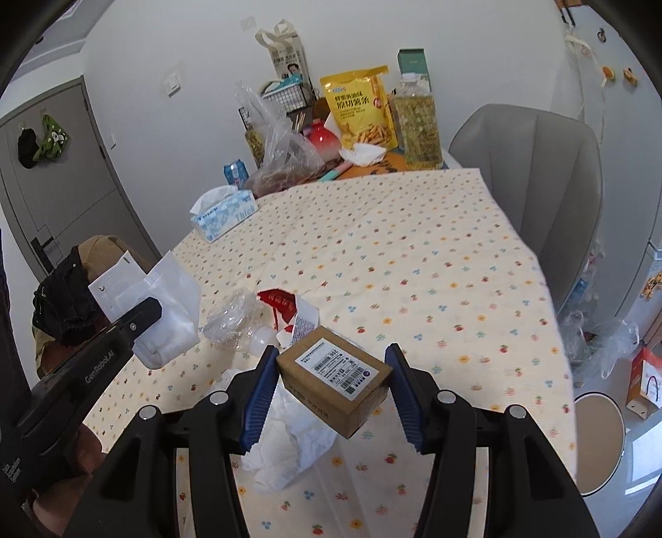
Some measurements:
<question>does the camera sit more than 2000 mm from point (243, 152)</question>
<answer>No</answer>
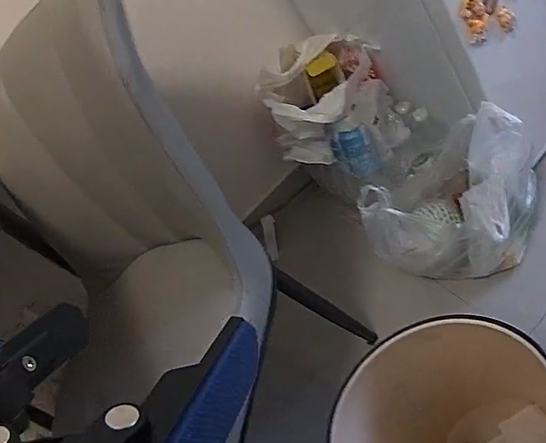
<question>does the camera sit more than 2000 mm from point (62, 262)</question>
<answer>No</answer>
